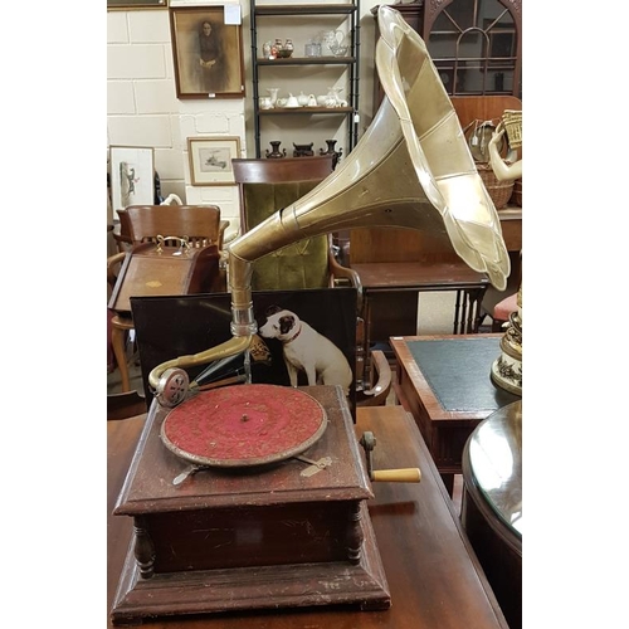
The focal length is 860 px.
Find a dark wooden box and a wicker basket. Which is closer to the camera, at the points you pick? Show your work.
Dark wooden box: pixel (250, 528), depth ≈ 134.1 cm
Wicker basket: pixel (496, 185), depth ≈ 391.2 cm
Compare the depths: 134.1 < 391.2
Closer: dark wooden box
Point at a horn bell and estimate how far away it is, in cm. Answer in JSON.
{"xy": [390, 178], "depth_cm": 142.3}
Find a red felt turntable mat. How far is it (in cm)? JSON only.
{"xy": [244, 425], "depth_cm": 140.9}
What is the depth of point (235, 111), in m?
4.555
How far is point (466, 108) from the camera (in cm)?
418.9
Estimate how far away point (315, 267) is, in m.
3.117
